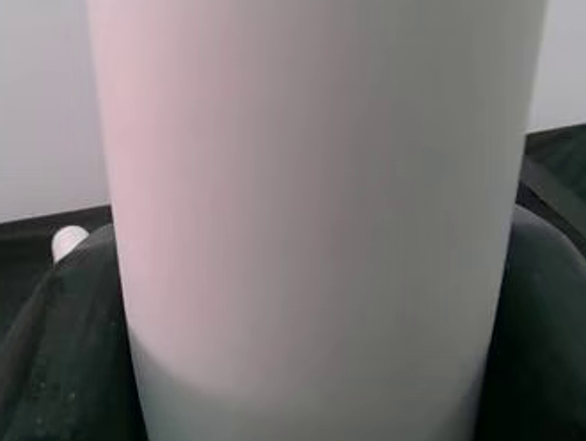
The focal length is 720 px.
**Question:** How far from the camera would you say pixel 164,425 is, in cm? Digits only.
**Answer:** 6.7

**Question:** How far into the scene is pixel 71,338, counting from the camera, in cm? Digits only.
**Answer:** 6.1

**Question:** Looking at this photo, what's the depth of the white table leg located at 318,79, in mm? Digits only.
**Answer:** 52

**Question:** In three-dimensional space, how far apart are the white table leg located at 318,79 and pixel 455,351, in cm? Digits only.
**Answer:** 2.7

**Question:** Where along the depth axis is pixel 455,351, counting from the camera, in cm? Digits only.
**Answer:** 6.4

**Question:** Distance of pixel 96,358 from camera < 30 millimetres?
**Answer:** no

